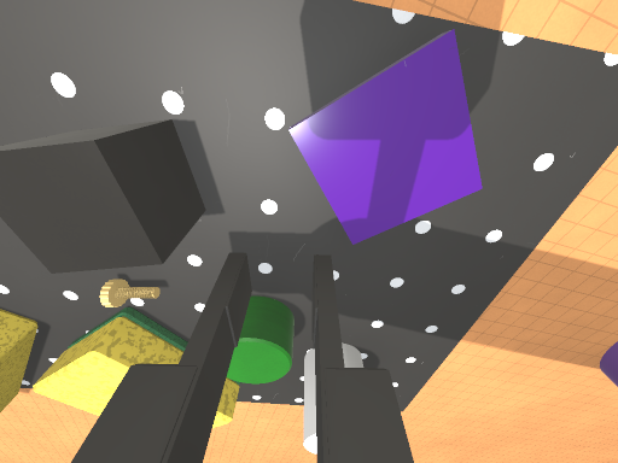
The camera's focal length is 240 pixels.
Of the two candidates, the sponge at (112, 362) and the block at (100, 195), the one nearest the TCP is the block.
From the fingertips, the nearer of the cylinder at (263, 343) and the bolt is the cylinder.
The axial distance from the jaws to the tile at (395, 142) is 1.0 cm.
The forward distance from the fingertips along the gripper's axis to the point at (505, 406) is 1.6 cm.
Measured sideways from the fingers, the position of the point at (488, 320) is 12.5 cm right.
